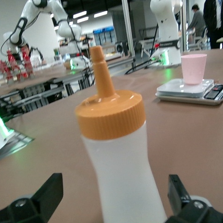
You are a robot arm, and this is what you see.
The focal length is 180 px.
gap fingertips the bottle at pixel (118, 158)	1 in.
